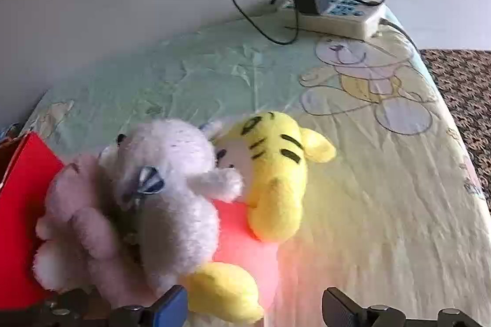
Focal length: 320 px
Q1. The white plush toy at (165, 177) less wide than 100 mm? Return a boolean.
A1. true

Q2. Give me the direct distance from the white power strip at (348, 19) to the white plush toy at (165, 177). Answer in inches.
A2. 14.8 in

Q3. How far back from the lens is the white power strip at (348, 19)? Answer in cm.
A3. 38.5 cm

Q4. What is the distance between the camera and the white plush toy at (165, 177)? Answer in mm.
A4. 174 mm

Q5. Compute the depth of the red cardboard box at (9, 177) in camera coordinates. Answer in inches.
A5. 9.0 in

